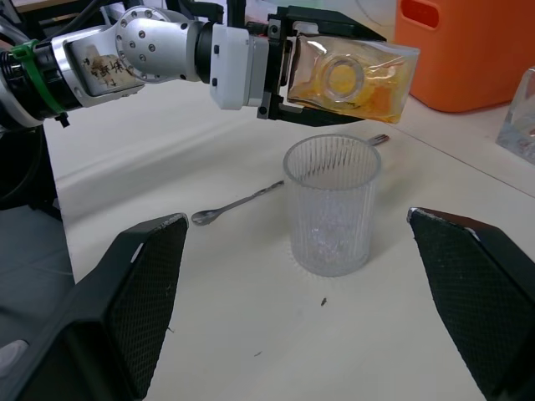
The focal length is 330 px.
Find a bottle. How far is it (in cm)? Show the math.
Location: (357, 78)
Edges: (291, 65), (408, 86)
Size in pixels = sqrt((408 - 291)**2 + (86 - 65)**2) = 119 px
Actual size ~ 8.4 cm
Distance from the camera = focal length * actual size / size in pixels = 330 * 8.4 / 119 = 23.3 cm
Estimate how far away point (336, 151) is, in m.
0.257
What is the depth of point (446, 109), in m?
0.422
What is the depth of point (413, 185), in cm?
33.6
